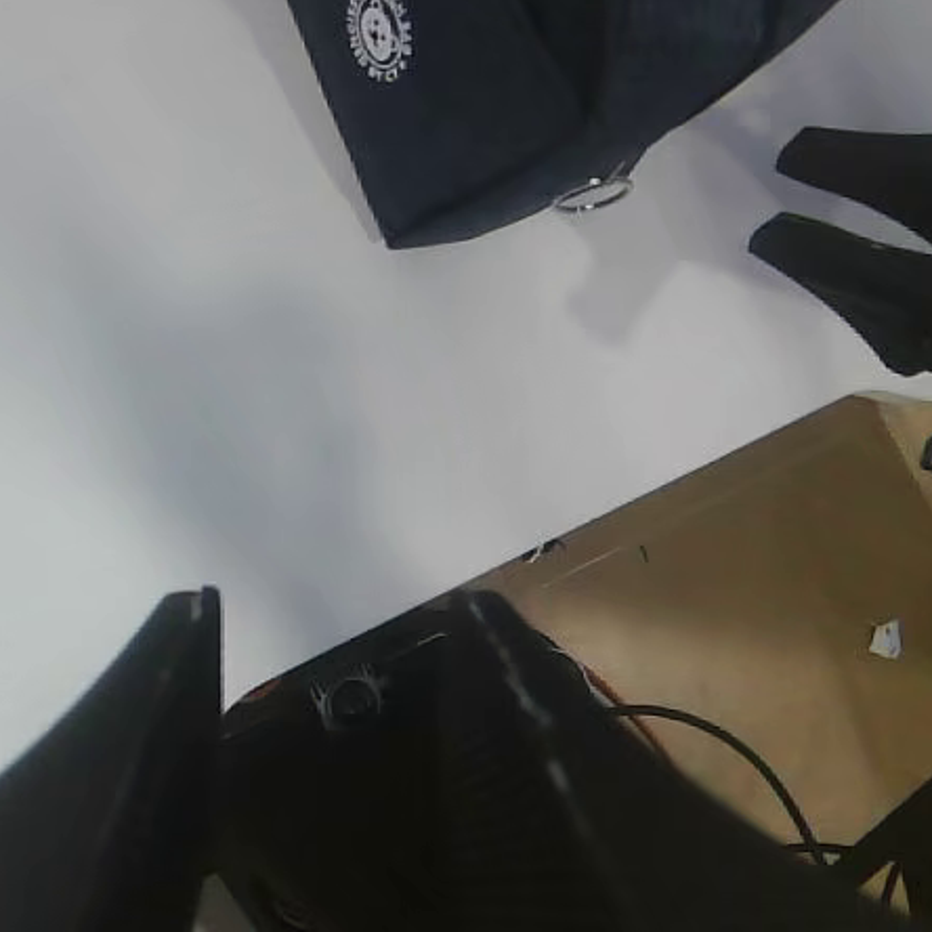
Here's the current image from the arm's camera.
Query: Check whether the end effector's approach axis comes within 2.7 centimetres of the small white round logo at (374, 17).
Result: No.
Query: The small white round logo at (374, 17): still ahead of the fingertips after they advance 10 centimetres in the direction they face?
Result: Yes.
